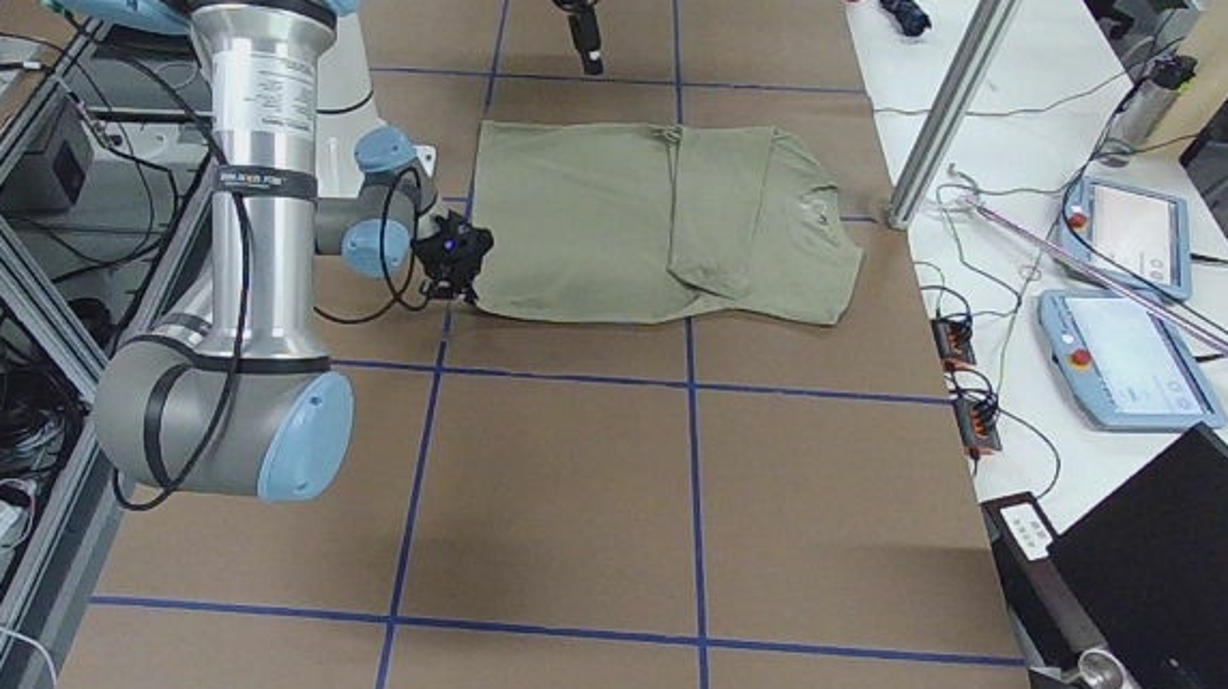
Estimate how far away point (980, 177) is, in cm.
168.3
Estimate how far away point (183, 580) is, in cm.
105.7
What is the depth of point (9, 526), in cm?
186.6
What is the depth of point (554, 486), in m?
1.136
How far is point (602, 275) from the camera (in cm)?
137.9
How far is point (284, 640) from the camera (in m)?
1.007
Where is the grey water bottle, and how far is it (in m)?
(1151, 97), 1.659 m
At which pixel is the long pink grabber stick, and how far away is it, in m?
(1078, 265), 1.501 m
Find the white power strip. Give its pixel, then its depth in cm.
(1, 516), 185.2 cm
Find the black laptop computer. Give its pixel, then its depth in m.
(1149, 567), 0.875 m
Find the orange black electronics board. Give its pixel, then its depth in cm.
(954, 338), 137.8 cm
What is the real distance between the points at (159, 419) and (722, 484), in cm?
75.4
